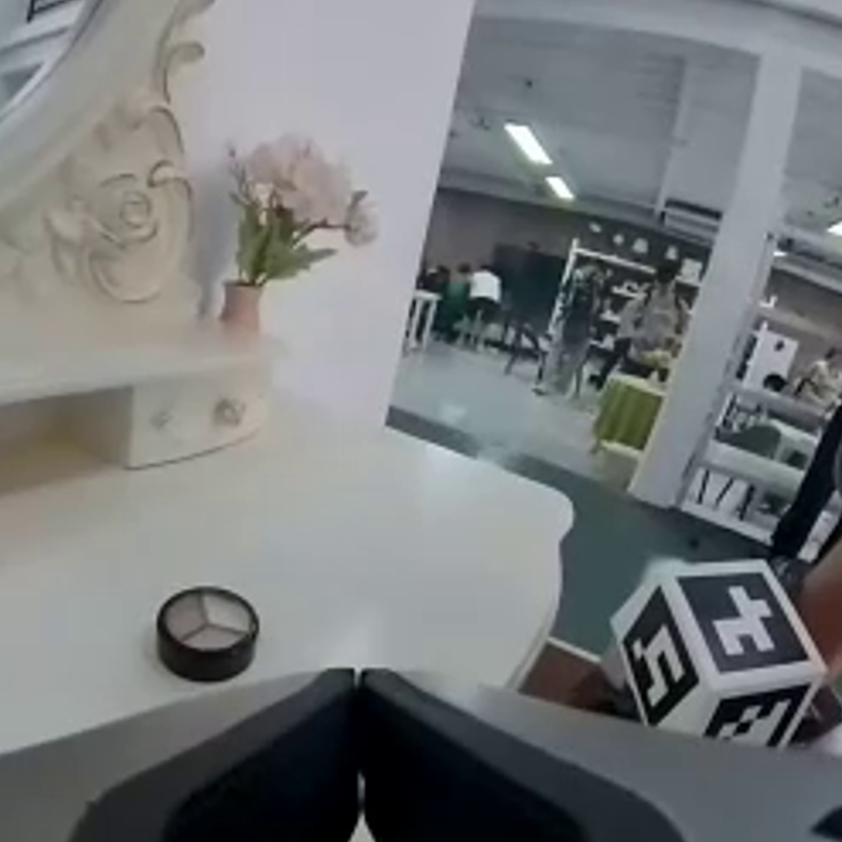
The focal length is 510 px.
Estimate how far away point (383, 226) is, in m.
0.871
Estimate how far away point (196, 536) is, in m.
0.322
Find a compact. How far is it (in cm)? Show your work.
Pixel: (209, 632)
Edge pixels: (158, 635), (257, 635)
Size in pixels = 257 - 158 = 99 px
True size ~ 4.6 cm
Depth = focal length * true size / size in pixels = 510 * 4.6 / 99 = 23.7 cm
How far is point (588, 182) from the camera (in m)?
3.692
